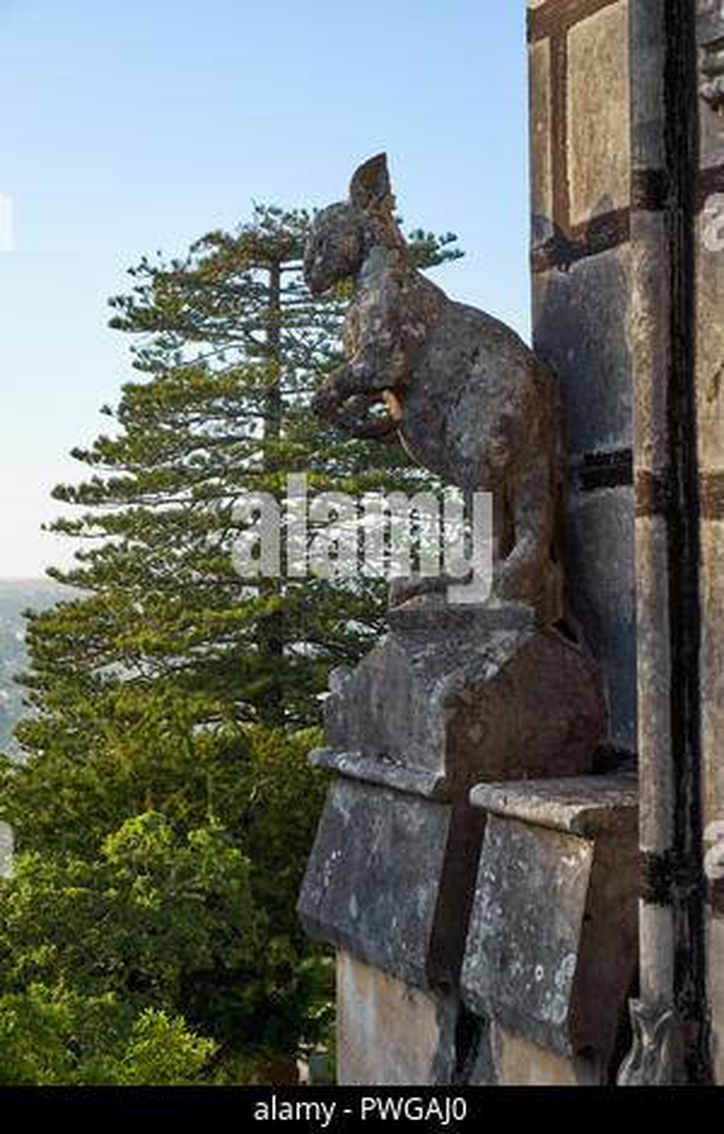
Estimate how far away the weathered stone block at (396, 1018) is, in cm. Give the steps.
Edge pixels: (343, 952), (343, 1085)
Real size ≈ 31.0 cm
Apparent size = 1085 - 952 = 133 px
Focal length ≈ 1340 px
Distance = focal length * real size / apparent size = 1340 * 31.0 / 133 = 312.3 cm
